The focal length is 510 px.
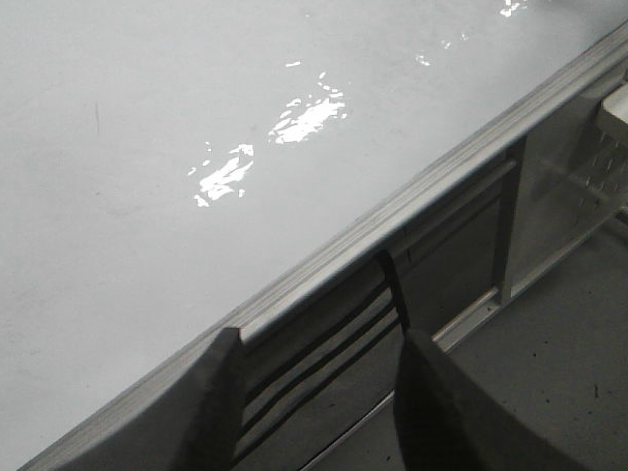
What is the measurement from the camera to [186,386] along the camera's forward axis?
3.40 inches

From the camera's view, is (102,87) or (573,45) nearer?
(102,87)

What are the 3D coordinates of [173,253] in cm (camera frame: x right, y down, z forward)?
(-7.5, 0.9, 27.5)

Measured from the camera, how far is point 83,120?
25.3 centimetres

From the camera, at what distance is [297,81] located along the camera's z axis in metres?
0.282

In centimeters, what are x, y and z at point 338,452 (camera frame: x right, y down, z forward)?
(4.9, 42.5, 102.1)

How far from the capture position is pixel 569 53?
1.080 ft

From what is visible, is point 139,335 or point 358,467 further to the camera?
point 358,467

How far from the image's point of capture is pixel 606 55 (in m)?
0.332

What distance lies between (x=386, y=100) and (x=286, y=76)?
6.2 centimetres

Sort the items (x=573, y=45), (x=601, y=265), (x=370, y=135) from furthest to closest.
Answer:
(x=601, y=265), (x=573, y=45), (x=370, y=135)

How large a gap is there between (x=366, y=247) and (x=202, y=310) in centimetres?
10.0

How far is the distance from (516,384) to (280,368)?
0.758m

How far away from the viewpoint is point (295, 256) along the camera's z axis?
295mm

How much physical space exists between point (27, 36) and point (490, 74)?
0.256m

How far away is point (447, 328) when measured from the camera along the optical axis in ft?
2.145

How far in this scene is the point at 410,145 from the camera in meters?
0.306

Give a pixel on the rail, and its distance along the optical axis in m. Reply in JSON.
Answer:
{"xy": [404, 221], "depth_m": 0.306}
